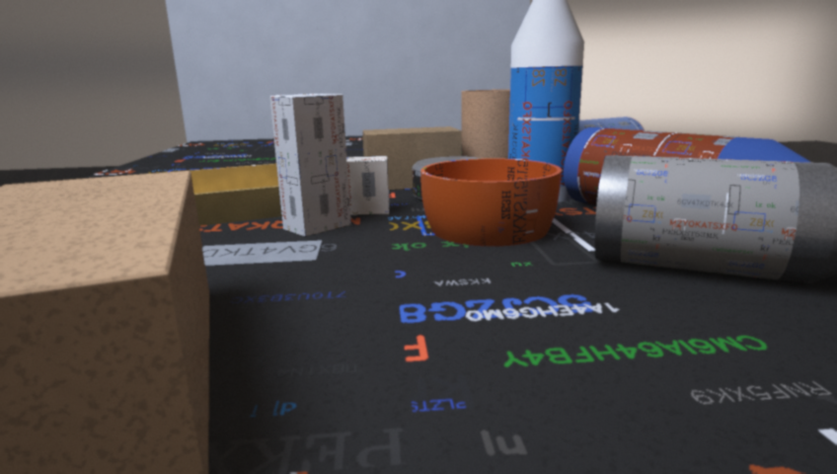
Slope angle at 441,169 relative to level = 89°
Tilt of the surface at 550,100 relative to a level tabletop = 90°
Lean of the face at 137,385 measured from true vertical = 0°
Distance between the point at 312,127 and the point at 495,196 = 14.7 centimeters
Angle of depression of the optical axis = 17°
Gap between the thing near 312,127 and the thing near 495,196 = 6.1 centimeters
